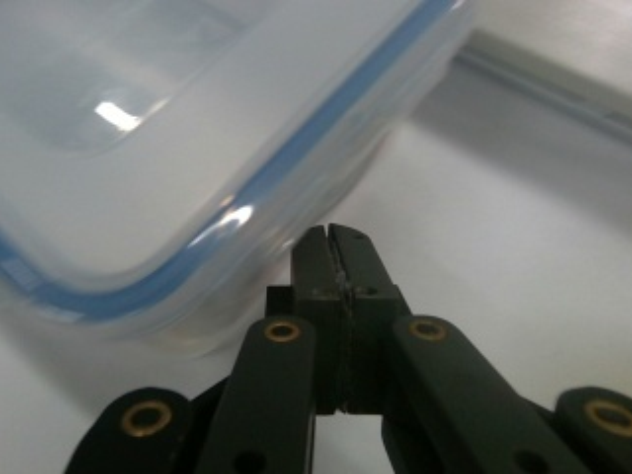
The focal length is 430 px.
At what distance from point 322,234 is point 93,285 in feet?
0.22

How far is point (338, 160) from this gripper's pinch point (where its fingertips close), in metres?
0.04

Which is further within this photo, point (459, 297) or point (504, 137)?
point (504, 137)

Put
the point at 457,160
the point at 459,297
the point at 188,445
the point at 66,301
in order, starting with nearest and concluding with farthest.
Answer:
the point at 188,445
the point at 66,301
the point at 459,297
the point at 457,160

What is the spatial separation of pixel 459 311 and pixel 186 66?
0.14m

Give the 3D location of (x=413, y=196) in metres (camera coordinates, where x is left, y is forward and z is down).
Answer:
(-0.033, 0.149, -0.014)

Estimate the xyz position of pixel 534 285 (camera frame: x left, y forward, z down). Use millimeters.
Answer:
(-68, 139, 15)

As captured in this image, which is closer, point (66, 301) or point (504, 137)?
point (66, 301)

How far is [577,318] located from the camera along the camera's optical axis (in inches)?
5.31

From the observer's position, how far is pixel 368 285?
8.1cm

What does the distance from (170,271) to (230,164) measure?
0.05 meters

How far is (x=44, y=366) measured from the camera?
12.1 cm

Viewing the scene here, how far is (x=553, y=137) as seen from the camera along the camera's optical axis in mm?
162

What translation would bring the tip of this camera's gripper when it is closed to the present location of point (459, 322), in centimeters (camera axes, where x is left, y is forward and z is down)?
(-4.1, 2.0, 2.0)

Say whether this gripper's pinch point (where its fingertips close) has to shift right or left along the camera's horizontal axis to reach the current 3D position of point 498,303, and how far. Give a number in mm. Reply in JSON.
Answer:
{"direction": "right", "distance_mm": 54}

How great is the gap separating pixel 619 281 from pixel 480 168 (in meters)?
0.06

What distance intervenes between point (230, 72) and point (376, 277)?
0.12 meters

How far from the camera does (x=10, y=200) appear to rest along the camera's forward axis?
135 millimetres

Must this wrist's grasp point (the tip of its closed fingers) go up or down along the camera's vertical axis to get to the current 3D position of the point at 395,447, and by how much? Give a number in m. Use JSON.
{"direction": "down", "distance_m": 0.028}

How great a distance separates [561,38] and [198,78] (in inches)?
5.37

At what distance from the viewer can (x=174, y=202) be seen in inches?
5.41

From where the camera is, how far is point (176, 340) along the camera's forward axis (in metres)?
0.11

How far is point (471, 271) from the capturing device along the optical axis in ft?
0.46

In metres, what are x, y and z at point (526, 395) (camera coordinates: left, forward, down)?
(-0.059, 0.125, 0.045)

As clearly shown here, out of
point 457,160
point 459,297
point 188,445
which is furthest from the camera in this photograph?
point 457,160

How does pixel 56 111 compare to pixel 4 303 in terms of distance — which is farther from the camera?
pixel 56 111

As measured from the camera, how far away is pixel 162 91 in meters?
0.16
